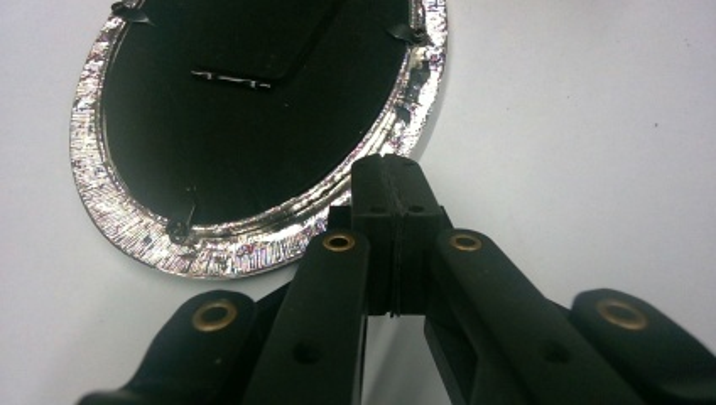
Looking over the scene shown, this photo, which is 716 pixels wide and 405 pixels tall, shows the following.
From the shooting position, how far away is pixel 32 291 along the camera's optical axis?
0.108 metres

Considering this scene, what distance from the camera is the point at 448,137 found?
12.3cm

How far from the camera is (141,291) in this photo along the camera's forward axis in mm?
106

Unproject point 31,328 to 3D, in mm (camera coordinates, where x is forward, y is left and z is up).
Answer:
(103, 93, -36)

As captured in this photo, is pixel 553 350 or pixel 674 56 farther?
pixel 674 56

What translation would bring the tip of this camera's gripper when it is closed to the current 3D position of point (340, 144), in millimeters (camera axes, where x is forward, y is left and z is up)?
(0, 10, 13)

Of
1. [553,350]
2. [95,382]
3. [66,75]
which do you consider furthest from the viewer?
[66,75]

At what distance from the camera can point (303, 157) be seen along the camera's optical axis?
107 millimetres

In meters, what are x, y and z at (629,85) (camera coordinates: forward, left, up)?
(0.129, -0.096, 0.042)

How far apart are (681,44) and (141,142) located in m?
0.193

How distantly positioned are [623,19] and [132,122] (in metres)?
0.184

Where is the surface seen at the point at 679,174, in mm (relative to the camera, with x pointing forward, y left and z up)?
(114, -101, 9)

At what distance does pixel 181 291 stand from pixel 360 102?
3.06 inches

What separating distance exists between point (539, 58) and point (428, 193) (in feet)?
0.291

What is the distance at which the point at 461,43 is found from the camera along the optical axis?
141 millimetres

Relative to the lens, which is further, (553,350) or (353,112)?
(353,112)

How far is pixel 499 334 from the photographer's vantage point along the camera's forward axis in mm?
52

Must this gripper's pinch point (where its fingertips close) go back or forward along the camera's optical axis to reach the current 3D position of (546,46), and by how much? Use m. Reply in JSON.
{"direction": "forward", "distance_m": 0.030}

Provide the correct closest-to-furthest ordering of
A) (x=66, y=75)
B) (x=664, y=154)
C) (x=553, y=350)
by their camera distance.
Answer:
(x=553, y=350) < (x=664, y=154) < (x=66, y=75)

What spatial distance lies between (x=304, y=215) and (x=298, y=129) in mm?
28

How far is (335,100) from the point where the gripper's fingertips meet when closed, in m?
0.031

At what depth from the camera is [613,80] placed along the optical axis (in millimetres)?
130

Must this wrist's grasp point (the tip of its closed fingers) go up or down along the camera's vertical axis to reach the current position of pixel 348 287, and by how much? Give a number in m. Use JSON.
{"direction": "down", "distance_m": 0.019}

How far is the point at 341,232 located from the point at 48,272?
97mm

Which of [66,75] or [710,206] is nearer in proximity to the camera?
[710,206]

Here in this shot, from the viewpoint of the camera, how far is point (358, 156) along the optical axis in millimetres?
107

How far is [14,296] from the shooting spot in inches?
4.22
